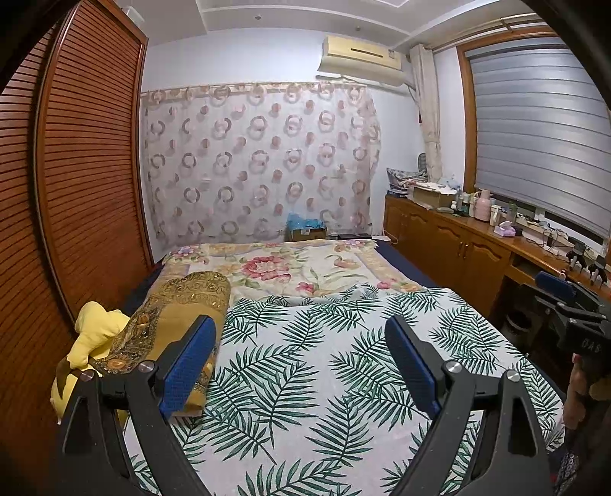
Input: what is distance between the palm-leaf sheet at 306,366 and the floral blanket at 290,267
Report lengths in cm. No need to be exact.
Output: The segment joining the palm-leaf sheet at 306,366 and the floral blanket at 290,267 has a length of 91 cm.
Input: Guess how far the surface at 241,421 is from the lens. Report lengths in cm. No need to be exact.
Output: The distance from the camera to the surface at 241,421 comes out to 23 cm.
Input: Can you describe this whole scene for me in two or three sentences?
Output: This is a bedroom with a bed covered in leafy and floral fabrics, with a patterned cloth and a yellow plush-looking item on its left side. A tall slatted wardrobe stands on the left, while a wooden counter holding assorted items runs below a window with a closed blind on the right. Dark gripper jaws with blue pads reach in from the bottom, and an air conditioner hangs high on the far wall.
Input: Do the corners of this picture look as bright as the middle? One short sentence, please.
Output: No, the corners are darkened by a black, rounded edge.
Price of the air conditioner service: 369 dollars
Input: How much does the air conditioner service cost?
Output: The air conditioner service costs 369 dollars.
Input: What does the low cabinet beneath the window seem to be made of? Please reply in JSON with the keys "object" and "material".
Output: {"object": "low cabinet beneath the window", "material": "wood"}
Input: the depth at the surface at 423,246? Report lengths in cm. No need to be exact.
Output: In camera coordinates, the surface at 423,246 has a depth of 179 cm.
